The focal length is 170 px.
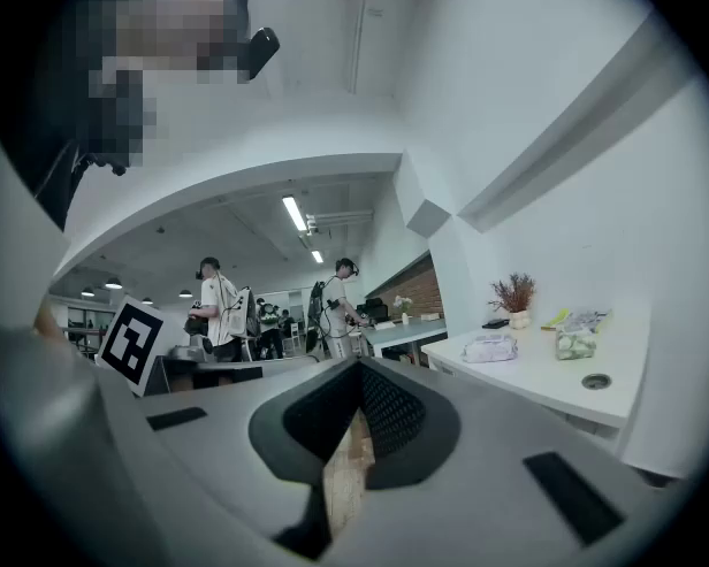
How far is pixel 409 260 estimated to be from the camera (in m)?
2.029

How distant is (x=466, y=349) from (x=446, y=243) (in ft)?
2.822

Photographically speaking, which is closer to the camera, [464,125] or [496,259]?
[464,125]

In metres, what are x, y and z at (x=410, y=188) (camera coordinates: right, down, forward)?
(0.426, -0.730, 1.186)

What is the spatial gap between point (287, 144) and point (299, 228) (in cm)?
262.5

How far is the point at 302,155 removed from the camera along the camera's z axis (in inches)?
44.83

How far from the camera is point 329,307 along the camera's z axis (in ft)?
6.903

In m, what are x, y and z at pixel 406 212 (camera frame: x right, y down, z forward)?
(0.435, -0.593, 1.342)

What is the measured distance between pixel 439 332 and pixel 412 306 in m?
1.221

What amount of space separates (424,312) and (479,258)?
1.349m

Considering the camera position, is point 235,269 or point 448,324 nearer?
point 448,324

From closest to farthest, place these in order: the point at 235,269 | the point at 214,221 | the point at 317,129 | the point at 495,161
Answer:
the point at 495,161 < the point at 317,129 < the point at 214,221 < the point at 235,269

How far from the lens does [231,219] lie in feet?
10.524

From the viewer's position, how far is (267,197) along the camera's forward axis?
2.889 m

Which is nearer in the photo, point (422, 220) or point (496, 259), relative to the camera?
point (496, 259)

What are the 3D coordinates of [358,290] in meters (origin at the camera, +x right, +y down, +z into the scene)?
(0.129, 0.223, 5.561)

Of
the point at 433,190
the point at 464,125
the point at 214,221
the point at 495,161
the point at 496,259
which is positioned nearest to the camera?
the point at 495,161

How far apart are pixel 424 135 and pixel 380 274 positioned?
2.823m

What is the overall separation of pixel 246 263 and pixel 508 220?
588.0 cm

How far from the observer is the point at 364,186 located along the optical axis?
2969 millimetres

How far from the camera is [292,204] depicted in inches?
111.44

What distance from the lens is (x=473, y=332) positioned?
0.821 meters

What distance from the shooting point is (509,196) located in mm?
682
